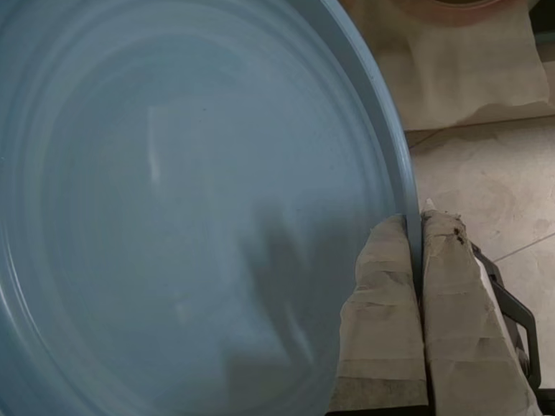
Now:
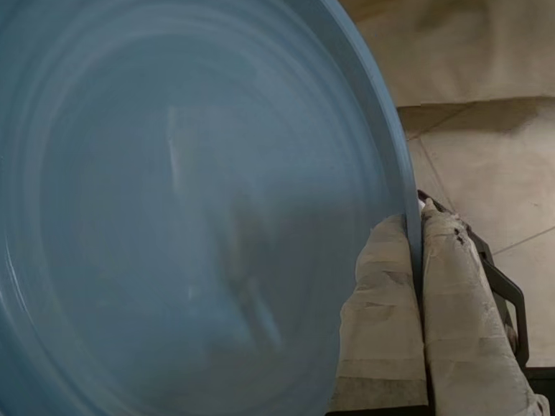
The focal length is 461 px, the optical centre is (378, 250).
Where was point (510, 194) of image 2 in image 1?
[471, 220]
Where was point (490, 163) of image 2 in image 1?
[452, 190]
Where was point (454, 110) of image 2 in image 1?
[417, 139]
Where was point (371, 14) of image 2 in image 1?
hidden
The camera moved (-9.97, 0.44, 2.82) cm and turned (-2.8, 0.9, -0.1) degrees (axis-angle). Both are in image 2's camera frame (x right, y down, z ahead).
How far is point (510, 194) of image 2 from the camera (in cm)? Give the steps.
Same point in image 1: (471, 220)
Lens distortion: small
With the camera's turn undone = (471, 220) rotated by (2.8, -0.9, 0.1) degrees = (464, 198)
Parallax in x = 464 - 510 = -46 px
Pixels from centre = 464 - 378 = 86 px
Depth = (focal length * move right - pixels from centre * move ahead) / parallax = (461 * (-9.97) - 86 * 2.82) / (-46) = (-4596.17 - 242.52) / (-46) = -4838.69 / (-46) = 105.2 cm
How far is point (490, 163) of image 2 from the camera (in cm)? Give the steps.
Same point in image 1: (452, 190)
Lens distortion: small
With the camera's turn undone = (452, 190) rotated by (2.8, -0.9, 0.1) degrees = (445, 167)
Parallax in x = 445 - 490 = -45 px
Pixels from centre = 445 - 378 = 67 px
Depth = (focal length * move right - pixels from centre * move ahead) / parallax = (461 * (-9.97) - 67 * 2.82) / (-45) = (-4596.17 - 188.94) / (-45) = -4785.11 / (-45) = 106.3 cm
